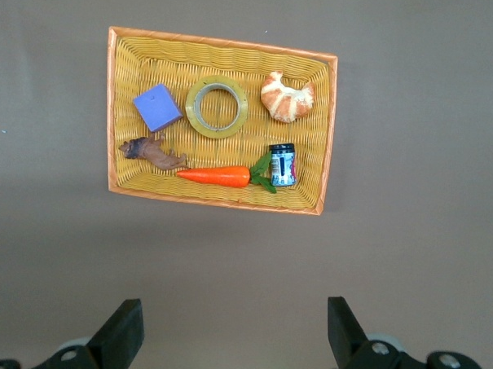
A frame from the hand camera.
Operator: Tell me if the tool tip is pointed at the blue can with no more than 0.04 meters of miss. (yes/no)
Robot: no
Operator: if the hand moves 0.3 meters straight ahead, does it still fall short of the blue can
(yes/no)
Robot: yes
